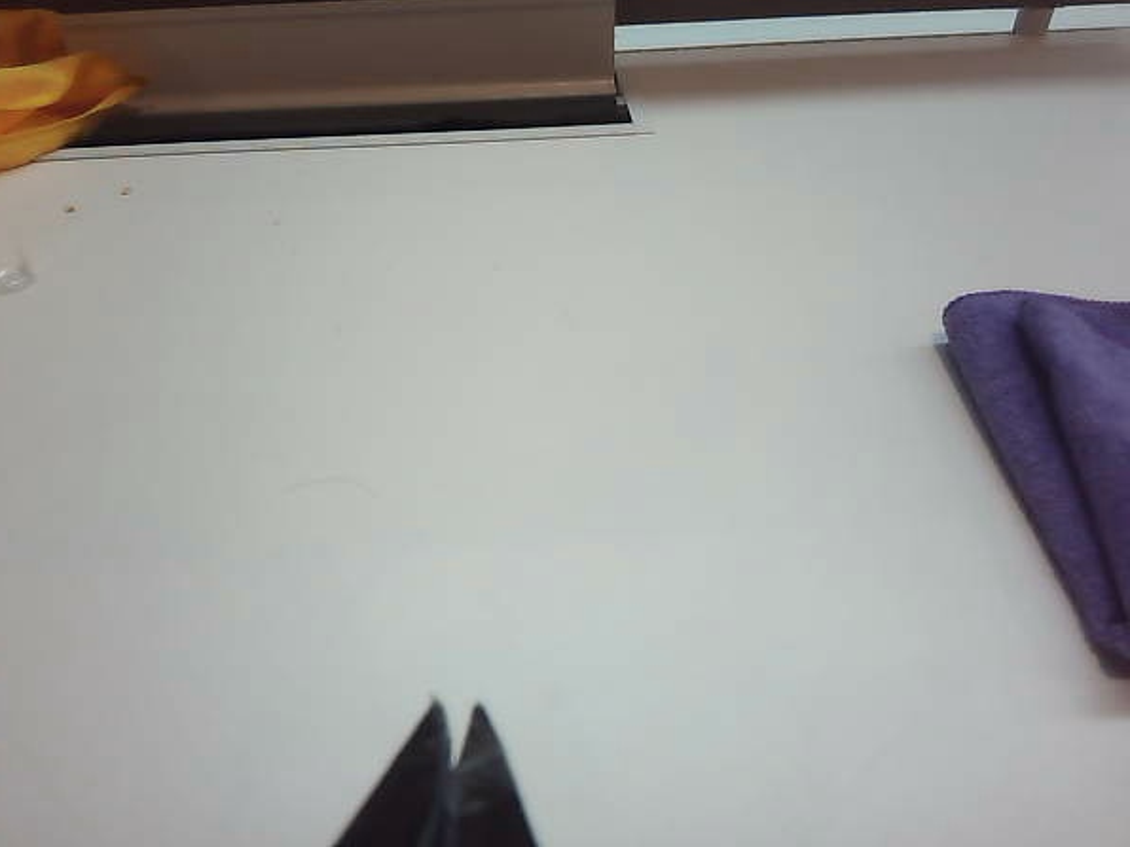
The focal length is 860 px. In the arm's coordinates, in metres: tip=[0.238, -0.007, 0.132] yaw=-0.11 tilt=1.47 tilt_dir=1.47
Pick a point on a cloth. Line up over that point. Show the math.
Cloth: at (1055, 451)
Spot straight below the gripper: below the picture
Error right in the picture ~ 0.162 m
Error up in the picture ~ 0.158 m
Picture right, in the arm's axes = (cos(yaw), sin(yaw)) = (cos(-0.11), sin(-0.11)) = (0.994, -0.110)
Picture up, in the arm's axes = (-sin(yaw), cos(yaw)) = (0.110, 0.994)
Move = error right * picture right + error up * picture up = 0.162 * (0.994, -0.110) + 0.158 * (0.110, 0.994) = (0.178, 0.139) m
New position = tip + move = (0.238, -0.007) + (0.178, 0.139) = (0.416, 0.132) m
Length of the move = sqrt(0.178**2 + 0.139**2) = 0.226 m
Lined up already (within 0.02 m)? 0.226 >= 0.02, so no
